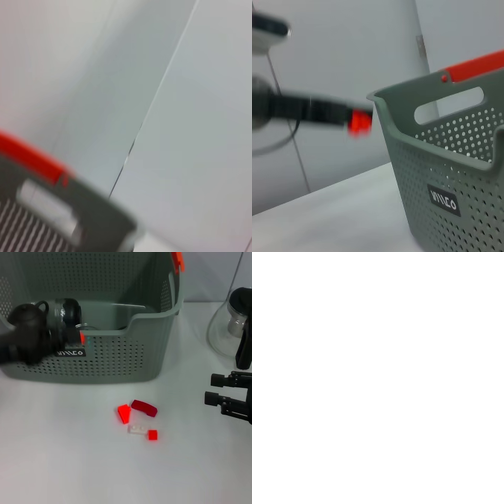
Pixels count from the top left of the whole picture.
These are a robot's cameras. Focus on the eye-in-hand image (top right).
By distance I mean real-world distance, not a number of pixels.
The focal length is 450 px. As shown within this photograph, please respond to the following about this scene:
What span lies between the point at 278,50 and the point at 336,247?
1.278ft

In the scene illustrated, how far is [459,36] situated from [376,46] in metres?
0.180

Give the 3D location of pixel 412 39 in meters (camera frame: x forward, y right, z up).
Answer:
(0.914, 0.069, 0.175)

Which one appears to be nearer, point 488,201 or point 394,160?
point 488,201

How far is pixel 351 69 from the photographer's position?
888 millimetres

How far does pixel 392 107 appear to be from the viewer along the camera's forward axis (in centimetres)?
57.7

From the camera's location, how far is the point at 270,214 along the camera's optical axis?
806 mm

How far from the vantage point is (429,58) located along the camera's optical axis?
0.898 m

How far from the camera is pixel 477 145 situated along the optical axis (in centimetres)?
63.9

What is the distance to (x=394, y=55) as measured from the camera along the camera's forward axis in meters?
0.910

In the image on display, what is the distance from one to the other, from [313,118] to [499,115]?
0.934 ft

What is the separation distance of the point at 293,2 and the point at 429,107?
34.7 centimetres

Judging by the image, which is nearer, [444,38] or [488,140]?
[488,140]

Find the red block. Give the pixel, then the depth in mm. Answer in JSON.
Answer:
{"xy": [359, 122], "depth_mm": 515}

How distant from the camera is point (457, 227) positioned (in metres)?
0.430

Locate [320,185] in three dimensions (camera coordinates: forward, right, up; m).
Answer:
(0.916, -0.115, -0.121)

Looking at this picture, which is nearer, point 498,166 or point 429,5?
point 498,166

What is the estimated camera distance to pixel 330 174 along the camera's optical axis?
916 millimetres
